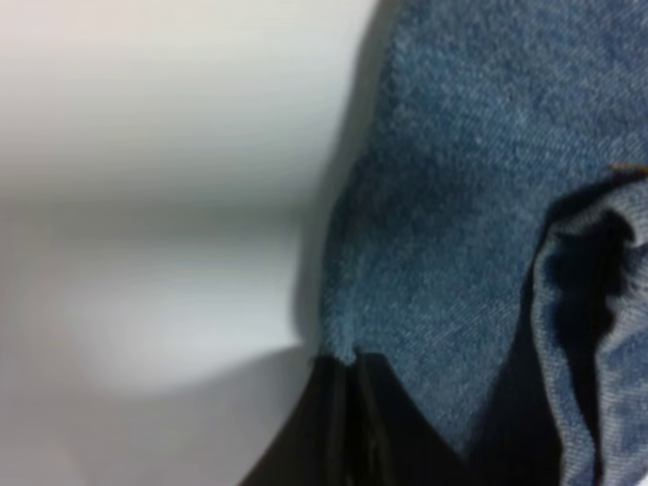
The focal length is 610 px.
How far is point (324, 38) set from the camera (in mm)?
89

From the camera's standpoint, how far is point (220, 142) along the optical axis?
9.4 centimetres

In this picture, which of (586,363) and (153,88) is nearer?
(153,88)

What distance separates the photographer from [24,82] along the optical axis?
84 mm

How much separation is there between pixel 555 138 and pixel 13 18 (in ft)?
0.270

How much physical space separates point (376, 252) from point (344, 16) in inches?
1.51

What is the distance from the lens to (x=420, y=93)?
0.312 feet

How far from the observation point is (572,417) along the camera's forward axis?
4.68 inches

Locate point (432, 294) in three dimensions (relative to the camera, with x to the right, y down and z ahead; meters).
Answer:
(0.019, 0.009, 0.111)

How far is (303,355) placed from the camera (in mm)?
119

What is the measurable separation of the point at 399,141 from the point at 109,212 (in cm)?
4.7

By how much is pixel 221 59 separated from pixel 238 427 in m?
0.073

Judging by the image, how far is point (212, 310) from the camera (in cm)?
10.9

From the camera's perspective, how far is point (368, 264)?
0.346 ft

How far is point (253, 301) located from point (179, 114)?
0.118ft

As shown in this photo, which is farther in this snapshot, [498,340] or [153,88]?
[498,340]

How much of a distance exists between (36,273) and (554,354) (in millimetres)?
93

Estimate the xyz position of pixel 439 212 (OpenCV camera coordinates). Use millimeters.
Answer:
(19, -5, 104)

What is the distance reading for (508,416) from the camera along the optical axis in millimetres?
127

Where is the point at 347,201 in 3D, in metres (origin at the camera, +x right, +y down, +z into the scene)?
(0.004, -0.007, 0.103)
